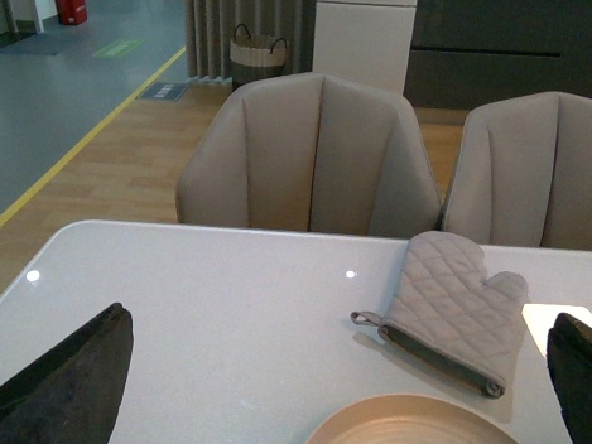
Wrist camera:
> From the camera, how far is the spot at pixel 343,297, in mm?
The camera is 653 millimeters from the spot at pixel 343,297.
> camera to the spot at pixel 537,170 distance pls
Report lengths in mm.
About 882 millimeters from the camera.
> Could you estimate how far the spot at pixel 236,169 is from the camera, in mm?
Somewhere near 898 millimeters.
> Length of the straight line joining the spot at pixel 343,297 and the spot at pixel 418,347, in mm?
132 millimeters or so.
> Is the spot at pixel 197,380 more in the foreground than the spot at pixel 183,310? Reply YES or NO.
YES
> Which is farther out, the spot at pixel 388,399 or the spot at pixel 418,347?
The spot at pixel 418,347 is the farther one.
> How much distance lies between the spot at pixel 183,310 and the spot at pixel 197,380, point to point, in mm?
approx 119 millimeters
